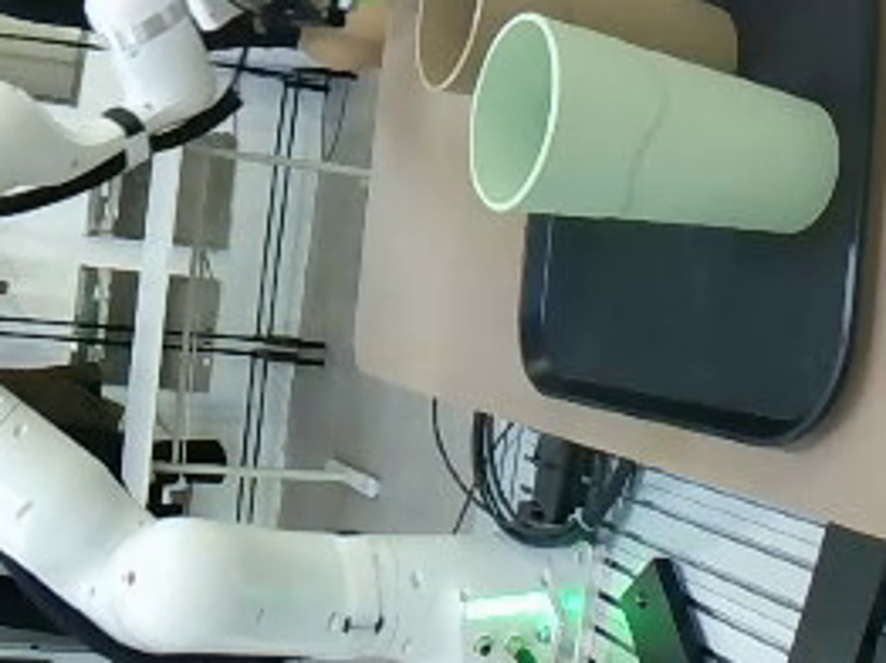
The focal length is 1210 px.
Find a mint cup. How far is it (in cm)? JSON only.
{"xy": [596, 126], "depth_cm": 48.3}
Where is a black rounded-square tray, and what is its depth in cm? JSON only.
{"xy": [711, 329], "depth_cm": 63.7}
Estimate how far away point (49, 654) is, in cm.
408.4
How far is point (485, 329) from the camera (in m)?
0.92
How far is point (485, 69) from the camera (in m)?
0.55
